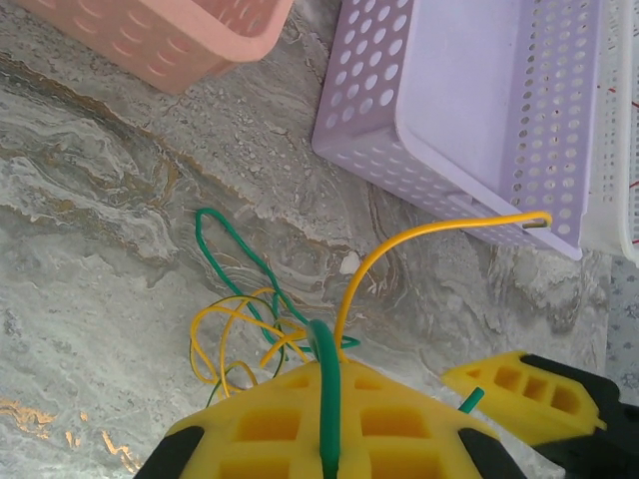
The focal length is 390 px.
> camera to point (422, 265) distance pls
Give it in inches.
Around 12.9 in
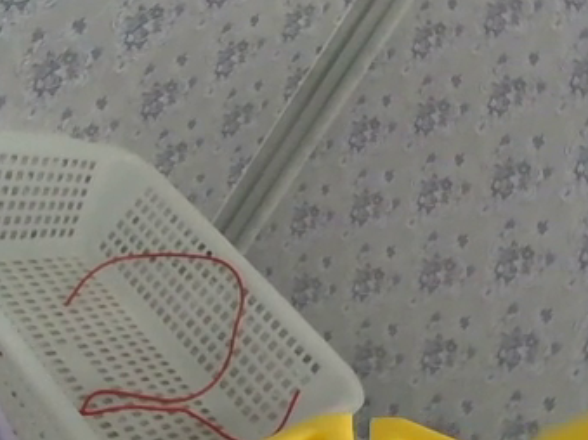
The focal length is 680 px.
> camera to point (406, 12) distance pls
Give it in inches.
Around 30.2 in
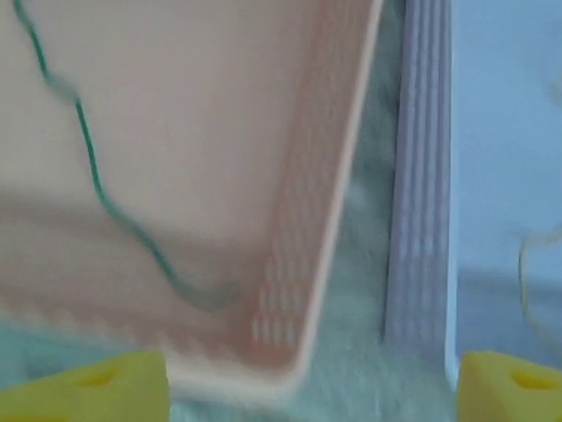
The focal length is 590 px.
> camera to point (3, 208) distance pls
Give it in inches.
Around 11.6 in
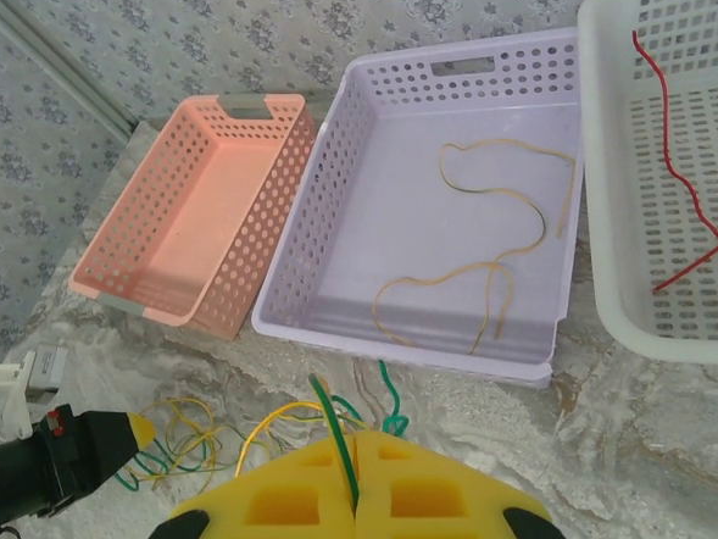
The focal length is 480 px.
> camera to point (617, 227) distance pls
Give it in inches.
Around 13.6 in
